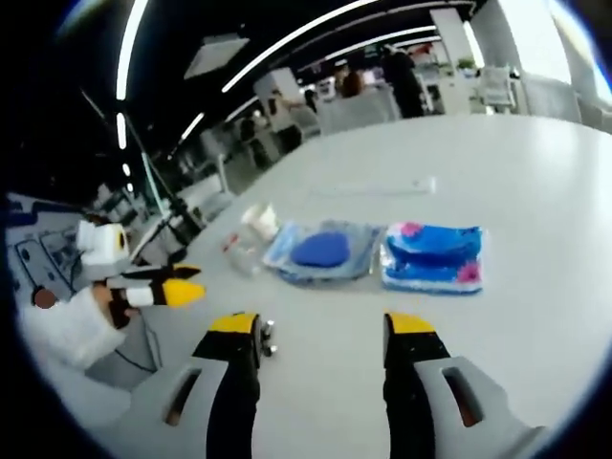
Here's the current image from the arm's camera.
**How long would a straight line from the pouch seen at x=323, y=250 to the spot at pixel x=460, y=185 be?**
Approx. 11 inches

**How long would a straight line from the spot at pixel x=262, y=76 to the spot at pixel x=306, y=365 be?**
Approx. 177 inches

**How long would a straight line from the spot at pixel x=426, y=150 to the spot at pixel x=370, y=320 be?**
Approx. 18 inches

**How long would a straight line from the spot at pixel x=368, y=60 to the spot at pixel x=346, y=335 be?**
Approx. 136 inches

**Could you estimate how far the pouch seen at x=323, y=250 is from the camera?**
Approx. 13 inches

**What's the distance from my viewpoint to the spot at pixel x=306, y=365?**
Approx. 8 inches

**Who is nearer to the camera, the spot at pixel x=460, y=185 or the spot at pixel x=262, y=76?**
The spot at pixel x=460, y=185

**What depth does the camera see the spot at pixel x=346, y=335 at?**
Approx. 8 inches

